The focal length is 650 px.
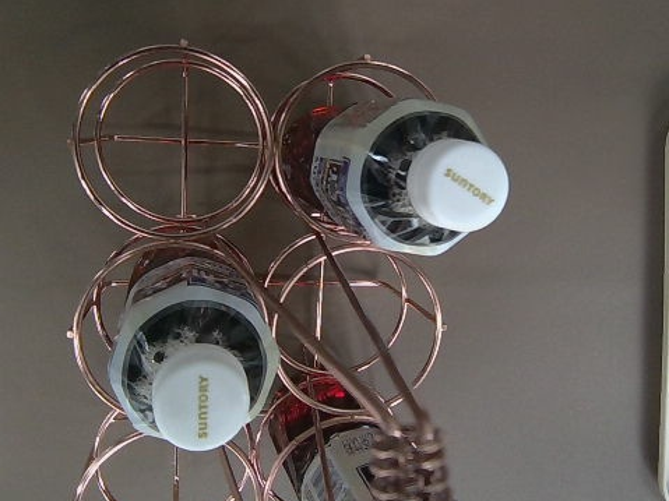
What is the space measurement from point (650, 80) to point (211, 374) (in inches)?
15.05

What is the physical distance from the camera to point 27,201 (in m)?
0.411

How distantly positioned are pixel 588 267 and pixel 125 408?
1.098 feet

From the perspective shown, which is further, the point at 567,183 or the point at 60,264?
the point at 567,183

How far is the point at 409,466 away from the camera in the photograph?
21.2 centimetres

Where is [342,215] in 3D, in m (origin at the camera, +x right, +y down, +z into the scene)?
(0.004, -0.016, 0.288)

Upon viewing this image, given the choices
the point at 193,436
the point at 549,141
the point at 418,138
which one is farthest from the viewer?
the point at 549,141

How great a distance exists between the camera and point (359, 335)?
17.53 inches

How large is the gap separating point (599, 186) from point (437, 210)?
27.6 cm

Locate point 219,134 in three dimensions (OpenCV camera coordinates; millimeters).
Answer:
(-74, -75, 419)

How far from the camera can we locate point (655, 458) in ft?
1.579

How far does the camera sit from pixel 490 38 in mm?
430

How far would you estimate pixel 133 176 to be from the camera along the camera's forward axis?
417mm

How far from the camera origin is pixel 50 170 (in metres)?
0.411

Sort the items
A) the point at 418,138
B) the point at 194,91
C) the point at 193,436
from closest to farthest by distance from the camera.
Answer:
the point at 193,436
the point at 418,138
the point at 194,91

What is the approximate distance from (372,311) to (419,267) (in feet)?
0.146

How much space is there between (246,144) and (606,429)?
1.080 ft

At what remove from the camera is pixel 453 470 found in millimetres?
465

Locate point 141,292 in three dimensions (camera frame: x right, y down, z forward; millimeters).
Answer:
(-85, 18, 291)

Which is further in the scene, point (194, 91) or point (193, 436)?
point (194, 91)

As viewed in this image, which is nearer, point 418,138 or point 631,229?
point 418,138

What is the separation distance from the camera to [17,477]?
17.00 inches

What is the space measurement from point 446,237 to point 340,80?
0.678 ft
